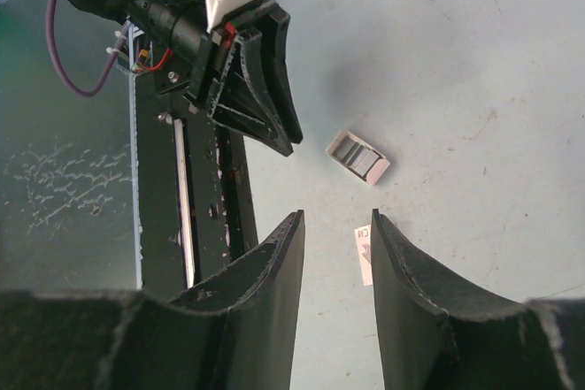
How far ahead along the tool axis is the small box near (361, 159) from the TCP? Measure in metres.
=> The small box near (361, 159): 0.184 metres.
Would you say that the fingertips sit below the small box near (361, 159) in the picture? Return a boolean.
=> True.
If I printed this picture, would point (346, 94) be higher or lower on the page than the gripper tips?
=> In the picture, point (346, 94) appears higher than the gripper tips.
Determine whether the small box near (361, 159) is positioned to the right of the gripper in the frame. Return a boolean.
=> true
